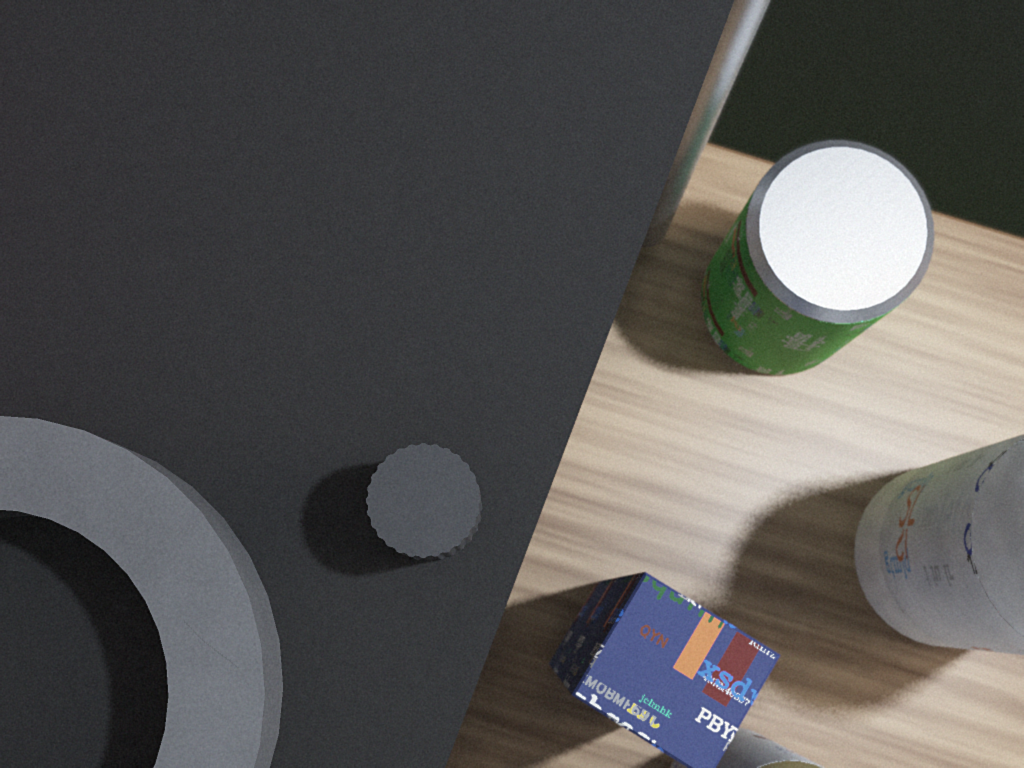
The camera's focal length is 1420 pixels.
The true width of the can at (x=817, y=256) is 6 centimetres.
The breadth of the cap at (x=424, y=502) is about 2 centimetres.
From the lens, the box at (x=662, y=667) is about 39 centimetres away.
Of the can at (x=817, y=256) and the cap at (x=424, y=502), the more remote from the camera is the can.
